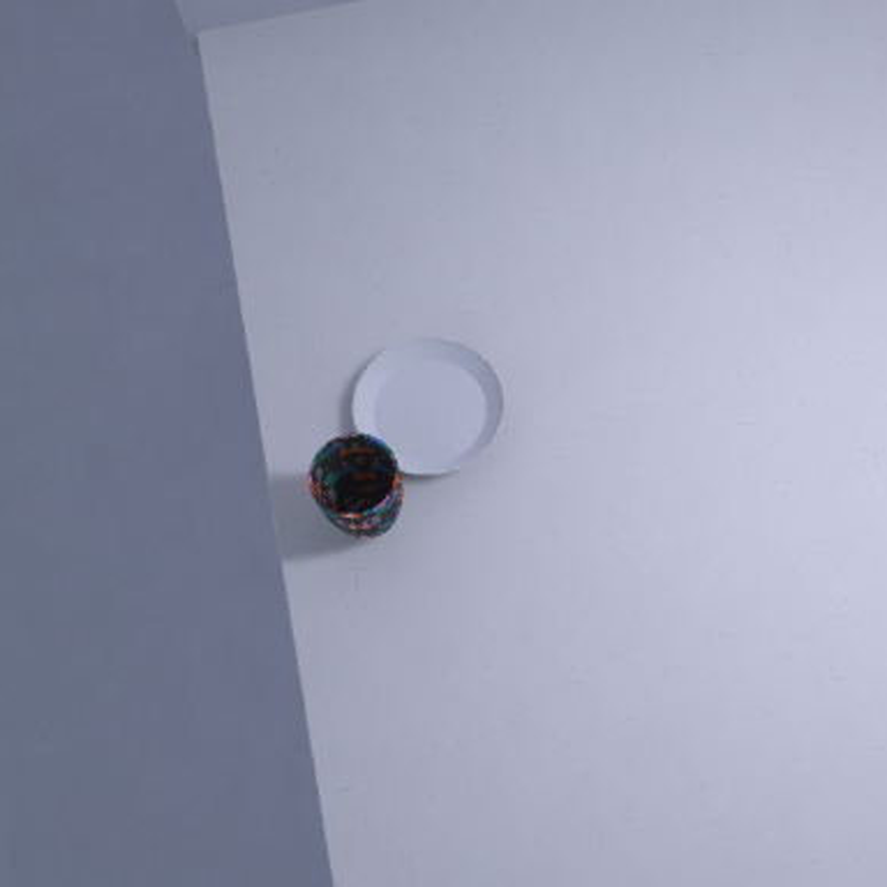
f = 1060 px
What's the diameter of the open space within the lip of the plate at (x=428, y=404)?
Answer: 151 mm
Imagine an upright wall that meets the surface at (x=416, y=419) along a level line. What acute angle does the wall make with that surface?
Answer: 90 deg
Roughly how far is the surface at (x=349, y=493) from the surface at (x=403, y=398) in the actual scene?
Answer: 115 mm
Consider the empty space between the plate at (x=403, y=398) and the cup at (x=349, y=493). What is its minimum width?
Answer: 11 mm
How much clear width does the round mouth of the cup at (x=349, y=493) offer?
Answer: 75 mm
